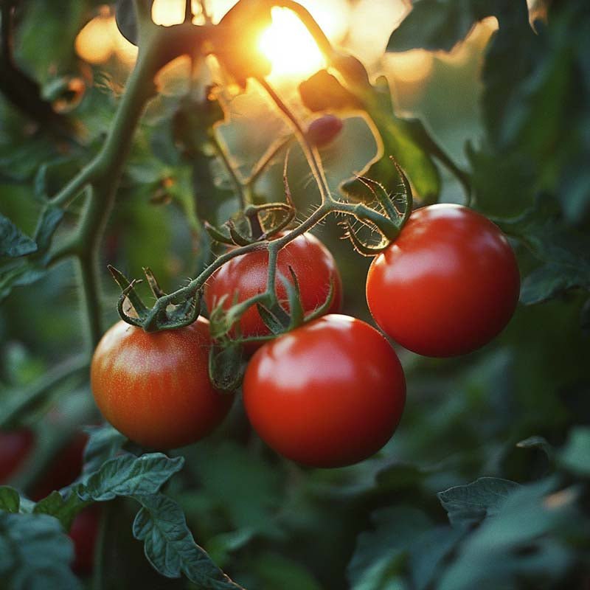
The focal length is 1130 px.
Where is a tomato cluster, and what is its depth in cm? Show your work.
Location: (321, 355)
Edges: (106, 417), (516, 272)
Apparent span = sqrt((516 - 106)**2 + (417 - 272)**2) = 435 px
True span ~ 15.6 cm
Distance = focal length * true span / apparent span = 1130 * 15.6 / 435 = 40.5 cm
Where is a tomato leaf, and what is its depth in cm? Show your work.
Location: (129, 476)
Edges: (77, 491), (184, 461)
Apparent span = sqrt((184 - 77)**2 + (491 - 461)**2) = 111 px
True span ~ 3.9 cm
Distance = focal length * true span / apparent span = 1130 * 3.9 / 111 = 39.7 cm
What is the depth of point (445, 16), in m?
0.465
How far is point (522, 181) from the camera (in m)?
0.537
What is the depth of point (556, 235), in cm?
44.8
